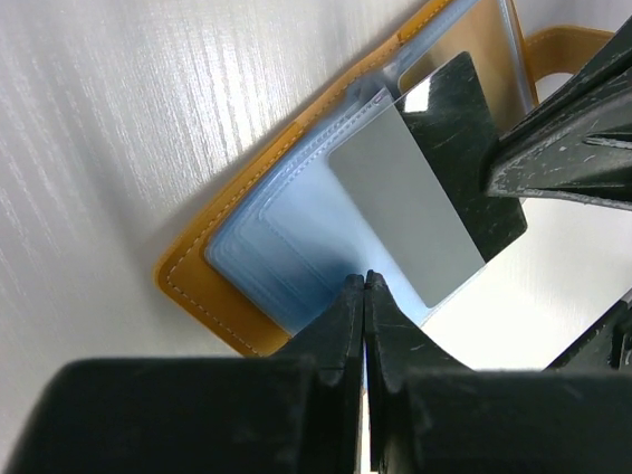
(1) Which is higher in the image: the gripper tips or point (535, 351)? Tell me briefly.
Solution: The gripper tips are higher in the image.
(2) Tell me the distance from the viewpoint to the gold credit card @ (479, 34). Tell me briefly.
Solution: Looks like 6.0 in.
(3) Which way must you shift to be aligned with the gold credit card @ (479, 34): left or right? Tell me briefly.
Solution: The gold credit card @ (479, 34)? right.
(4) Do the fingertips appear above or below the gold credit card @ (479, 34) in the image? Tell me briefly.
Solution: In the image, the fingertips are below the gold credit card @ (479, 34).
